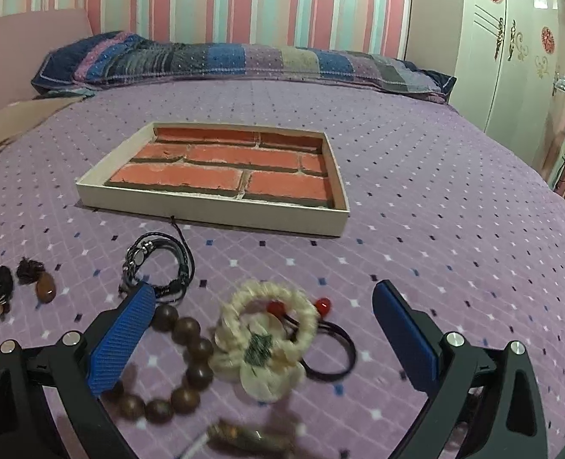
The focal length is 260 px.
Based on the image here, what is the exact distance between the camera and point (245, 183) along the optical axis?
355 millimetres

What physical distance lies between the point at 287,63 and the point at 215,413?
1.19 meters

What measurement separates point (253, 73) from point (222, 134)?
0.69m

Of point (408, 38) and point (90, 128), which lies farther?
point (408, 38)

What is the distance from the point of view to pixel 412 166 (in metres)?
0.47

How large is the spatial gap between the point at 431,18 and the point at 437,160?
143.8 cm

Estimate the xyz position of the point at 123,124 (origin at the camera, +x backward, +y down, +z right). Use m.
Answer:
(-0.519, -0.251, -0.383)

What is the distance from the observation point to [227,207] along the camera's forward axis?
0.897ft

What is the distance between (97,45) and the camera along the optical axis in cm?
89.9

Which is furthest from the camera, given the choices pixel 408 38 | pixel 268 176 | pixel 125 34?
pixel 408 38

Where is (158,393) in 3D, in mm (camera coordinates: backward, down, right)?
(-143, 117, -83)

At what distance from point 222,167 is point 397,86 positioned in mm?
1167

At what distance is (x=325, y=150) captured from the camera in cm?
42.8

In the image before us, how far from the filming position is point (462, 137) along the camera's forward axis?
2.364 ft

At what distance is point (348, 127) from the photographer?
58.8cm

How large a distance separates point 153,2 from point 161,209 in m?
1.78

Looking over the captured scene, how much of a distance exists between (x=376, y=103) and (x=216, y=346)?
98.1 cm

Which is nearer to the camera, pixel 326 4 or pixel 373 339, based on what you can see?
pixel 373 339

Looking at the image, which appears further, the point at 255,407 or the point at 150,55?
the point at 150,55

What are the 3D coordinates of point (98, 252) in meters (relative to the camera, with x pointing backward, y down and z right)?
(-0.226, 0.028, -0.190)

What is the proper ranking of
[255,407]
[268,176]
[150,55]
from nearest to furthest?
[255,407] → [268,176] → [150,55]

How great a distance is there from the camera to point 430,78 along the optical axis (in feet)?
3.85

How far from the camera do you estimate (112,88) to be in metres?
0.84
